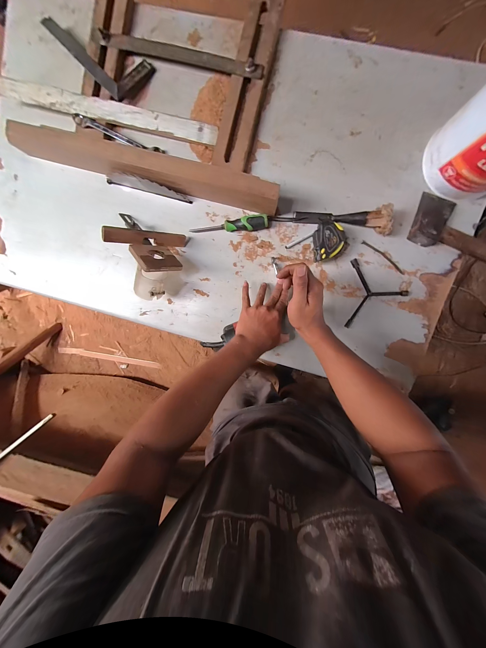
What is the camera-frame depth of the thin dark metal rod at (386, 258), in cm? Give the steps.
Edges: (362, 240), (404, 272)
Real span across the line of sight ≈ 12.4 cm
Apparent span = √((404 − 362)² + (272 − 240)²) = 53 px
Focal length ≈ 210 px
Distance = focal length × real span / apparent span = 210 × 12.4 / 53 = 49.1 cm
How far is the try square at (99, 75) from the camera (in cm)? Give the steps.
Edges: (40, 21), (155, 72)
Real span across the line of sight ≈ 28.8 cm
Apparent span = √((155 − 40)² + (72 − 21)²) = 126 px
Distance = focal length × real span / apparent span = 210 × 28.8 / 126 = 48.0 cm
